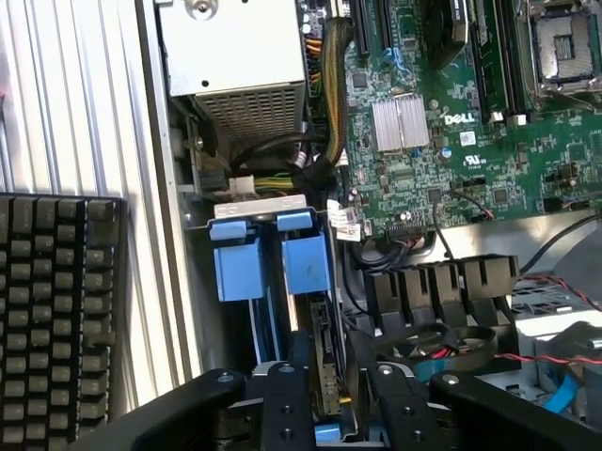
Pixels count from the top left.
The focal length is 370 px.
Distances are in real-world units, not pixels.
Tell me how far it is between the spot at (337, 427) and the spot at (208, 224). roughly 12.0 cm
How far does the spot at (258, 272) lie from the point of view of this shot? roughly 18.1 cm
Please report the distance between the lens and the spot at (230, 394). roughly 9.5 cm
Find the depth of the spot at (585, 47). roughly 32.4 cm
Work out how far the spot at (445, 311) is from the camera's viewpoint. roughly 24.4 cm
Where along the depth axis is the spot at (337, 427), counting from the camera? roughly 18.4 cm
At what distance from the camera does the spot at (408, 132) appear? roughly 31.1 cm
